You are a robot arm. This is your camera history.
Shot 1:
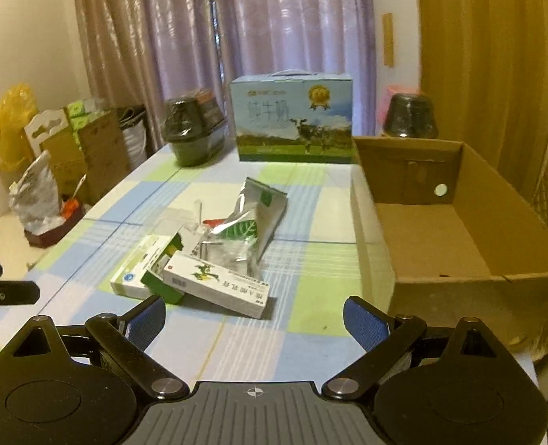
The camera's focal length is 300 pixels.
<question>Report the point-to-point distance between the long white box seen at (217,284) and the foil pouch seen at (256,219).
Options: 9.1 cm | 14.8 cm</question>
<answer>14.8 cm</answer>
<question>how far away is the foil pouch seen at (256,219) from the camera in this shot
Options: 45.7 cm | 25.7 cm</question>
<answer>45.7 cm</answer>
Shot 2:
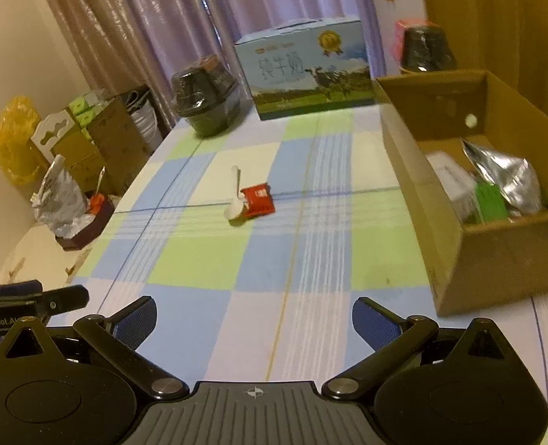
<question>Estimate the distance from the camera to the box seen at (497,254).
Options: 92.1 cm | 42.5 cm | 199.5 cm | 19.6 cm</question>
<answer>19.6 cm</answer>
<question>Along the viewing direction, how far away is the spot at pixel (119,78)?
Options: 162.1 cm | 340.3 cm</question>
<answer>162.1 cm</answer>
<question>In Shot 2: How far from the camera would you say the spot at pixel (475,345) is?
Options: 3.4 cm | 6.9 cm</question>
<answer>6.9 cm</answer>
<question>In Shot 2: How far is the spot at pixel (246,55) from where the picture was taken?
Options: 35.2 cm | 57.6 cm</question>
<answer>57.6 cm</answer>
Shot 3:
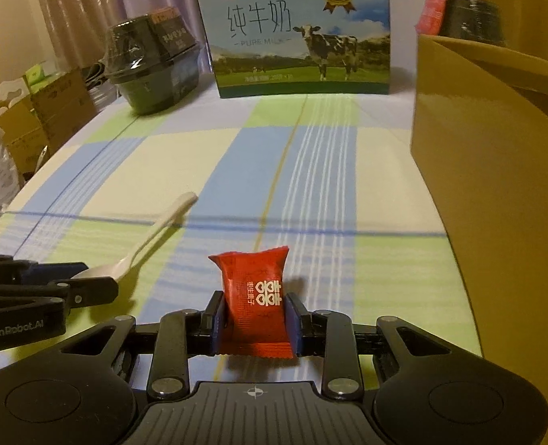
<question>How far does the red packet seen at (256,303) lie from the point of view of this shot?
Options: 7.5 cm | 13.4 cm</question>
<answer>13.4 cm</answer>
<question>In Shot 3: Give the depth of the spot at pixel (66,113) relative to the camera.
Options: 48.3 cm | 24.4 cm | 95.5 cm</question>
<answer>95.5 cm</answer>
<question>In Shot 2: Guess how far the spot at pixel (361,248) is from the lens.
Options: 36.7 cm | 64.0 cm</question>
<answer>36.7 cm</answer>
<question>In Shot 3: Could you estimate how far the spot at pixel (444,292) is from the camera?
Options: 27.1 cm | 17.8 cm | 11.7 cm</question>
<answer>17.8 cm</answer>
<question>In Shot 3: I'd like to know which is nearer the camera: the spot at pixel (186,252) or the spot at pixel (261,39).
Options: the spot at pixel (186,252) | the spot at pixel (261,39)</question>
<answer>the spot at pixel (186,252)</answer>
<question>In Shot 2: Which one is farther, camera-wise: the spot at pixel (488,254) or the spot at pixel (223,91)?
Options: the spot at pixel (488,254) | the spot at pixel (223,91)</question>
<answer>the spot at pixel (223,91)</answer>
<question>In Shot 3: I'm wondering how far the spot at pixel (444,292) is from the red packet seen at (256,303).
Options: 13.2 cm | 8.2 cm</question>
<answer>13.2 cm</answer>
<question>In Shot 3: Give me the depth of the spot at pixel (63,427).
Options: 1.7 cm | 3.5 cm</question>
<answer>3.5 cm</answer>
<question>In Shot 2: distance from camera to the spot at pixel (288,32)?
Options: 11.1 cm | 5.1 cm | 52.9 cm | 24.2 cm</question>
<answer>52.9 cm</answer>
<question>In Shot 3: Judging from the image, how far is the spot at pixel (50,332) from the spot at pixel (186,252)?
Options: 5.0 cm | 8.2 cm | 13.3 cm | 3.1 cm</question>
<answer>13.3 cm</answer>
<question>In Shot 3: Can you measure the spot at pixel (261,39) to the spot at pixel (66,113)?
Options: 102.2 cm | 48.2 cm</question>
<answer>102.2 cm</answer>
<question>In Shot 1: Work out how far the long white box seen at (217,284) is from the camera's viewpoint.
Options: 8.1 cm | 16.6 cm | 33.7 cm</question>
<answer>33.7 cm</answer>
